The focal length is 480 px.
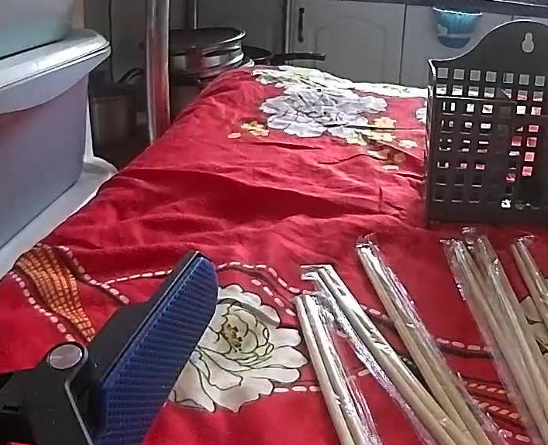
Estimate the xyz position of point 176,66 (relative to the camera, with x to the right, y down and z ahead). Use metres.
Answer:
(-0.206, -0.299, 0.915)

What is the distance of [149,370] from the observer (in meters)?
0.090

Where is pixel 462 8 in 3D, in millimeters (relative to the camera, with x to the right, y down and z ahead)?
(655, -764, 1484)

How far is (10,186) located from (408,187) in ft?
1.225

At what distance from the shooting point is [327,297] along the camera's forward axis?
0.954 feet

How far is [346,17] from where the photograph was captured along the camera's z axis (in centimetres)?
158.8

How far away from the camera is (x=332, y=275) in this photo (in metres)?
0.310

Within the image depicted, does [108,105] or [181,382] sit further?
[108,105]

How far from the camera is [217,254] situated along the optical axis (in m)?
0.328

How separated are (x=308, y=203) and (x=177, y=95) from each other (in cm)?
62.0

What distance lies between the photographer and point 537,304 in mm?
260

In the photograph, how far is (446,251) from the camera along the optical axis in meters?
0.319

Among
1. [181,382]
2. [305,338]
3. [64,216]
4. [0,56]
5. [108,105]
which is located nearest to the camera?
[181,382]

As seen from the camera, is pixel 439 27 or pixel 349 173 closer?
pixel 349 173

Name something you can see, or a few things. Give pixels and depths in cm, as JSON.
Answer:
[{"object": "red flowered cloth", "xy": [267, 179], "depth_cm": 43.8}, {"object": "dark perforated plastic utensil holder", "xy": [530, 140], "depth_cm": 32.4}]

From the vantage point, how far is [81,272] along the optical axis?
312 millimetres

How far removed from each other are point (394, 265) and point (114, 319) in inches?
9.84

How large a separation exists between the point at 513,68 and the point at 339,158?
199 mm
